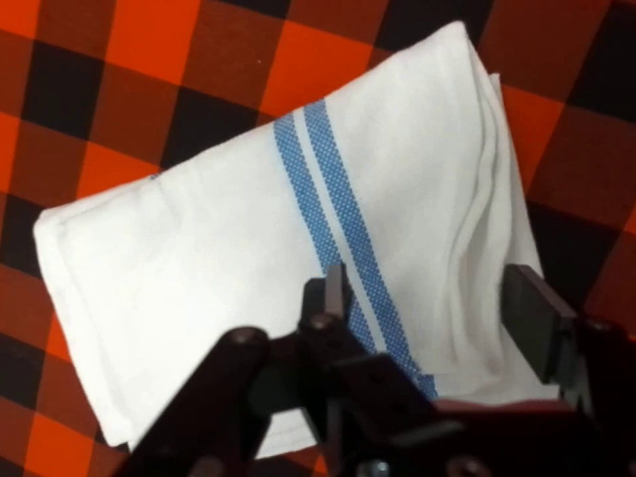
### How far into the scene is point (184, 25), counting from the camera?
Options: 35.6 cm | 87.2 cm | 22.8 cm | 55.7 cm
22.8 cm

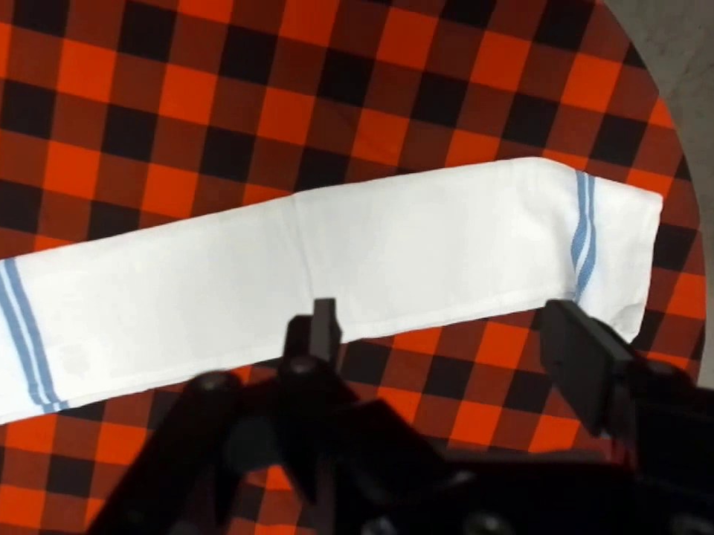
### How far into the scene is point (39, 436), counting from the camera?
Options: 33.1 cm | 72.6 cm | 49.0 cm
49.0 cm

